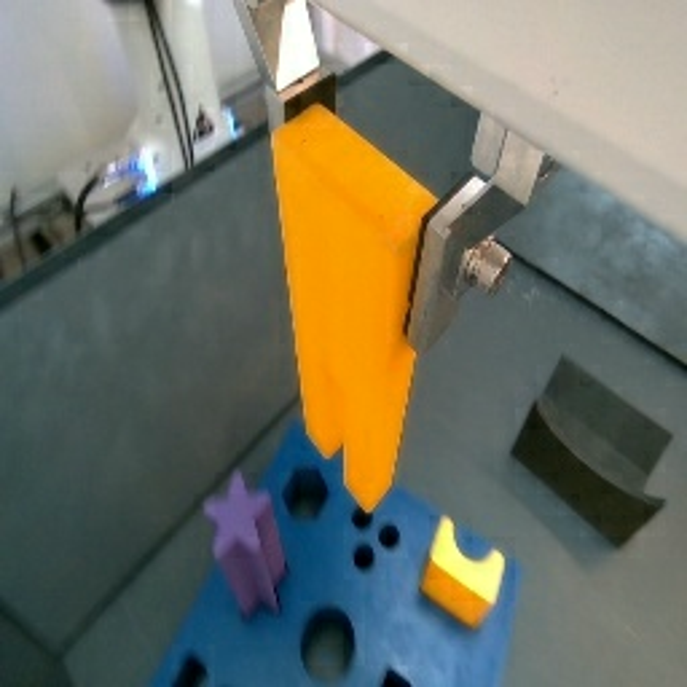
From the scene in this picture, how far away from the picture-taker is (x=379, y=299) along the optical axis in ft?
0.402

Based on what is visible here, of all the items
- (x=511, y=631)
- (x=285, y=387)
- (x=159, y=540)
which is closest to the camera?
(x=511, y=631)

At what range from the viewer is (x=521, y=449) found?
0.446 metres

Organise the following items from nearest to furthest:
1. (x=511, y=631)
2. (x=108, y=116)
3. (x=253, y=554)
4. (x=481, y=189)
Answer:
(x=481, y=189) < (x=253, y=554) < (x=511, y=631) < (x=108, y=116)

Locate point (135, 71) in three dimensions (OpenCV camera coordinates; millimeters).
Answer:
(-248, -257, 516)

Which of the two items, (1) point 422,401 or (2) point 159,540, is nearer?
(2) point 159,540

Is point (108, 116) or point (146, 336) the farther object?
point (108, 116)

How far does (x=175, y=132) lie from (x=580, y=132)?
609 mm

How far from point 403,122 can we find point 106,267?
1.334ft

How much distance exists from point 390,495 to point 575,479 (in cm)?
18.8

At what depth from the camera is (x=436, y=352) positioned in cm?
53.2

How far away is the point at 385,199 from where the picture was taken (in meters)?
0.116

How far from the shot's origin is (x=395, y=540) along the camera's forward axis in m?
0.382

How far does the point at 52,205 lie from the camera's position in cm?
71.2

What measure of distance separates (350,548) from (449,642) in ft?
0.309

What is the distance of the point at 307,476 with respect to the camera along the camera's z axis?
0.410 metres

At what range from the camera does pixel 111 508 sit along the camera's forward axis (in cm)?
38.7

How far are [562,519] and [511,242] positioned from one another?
31.6 centimetres

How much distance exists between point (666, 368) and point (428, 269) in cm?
56.3

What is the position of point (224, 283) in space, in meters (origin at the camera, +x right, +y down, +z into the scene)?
(-0.118, -0.051, 0.447)

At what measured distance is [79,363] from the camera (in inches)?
14.73

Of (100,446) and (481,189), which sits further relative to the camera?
(100,446)

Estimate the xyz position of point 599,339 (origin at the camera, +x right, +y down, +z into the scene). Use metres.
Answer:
(0.344, -0.007, 0.542)
